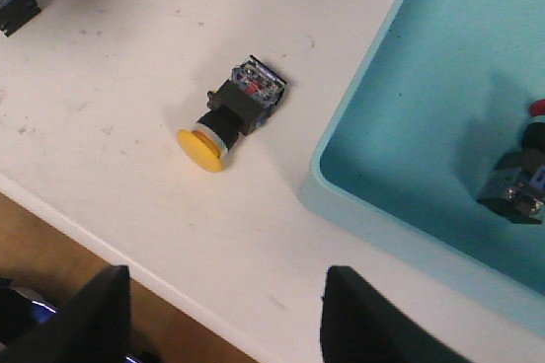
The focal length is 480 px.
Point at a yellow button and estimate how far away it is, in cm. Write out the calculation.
Position in the image: (196, 146)
Endpoints: (181, 130), (220, 169)
Size in the image = √((220 − 181)² + (169 − 130)²) = 55 px
Actual size ≈ 3.7 cm
Distance from the camera = focal length × actual size ÷ size in the image = 480 × 3.7 ÷ 55 = 32.3 cm
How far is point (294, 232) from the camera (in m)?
0.337
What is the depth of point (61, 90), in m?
0.354
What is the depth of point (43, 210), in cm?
33.8
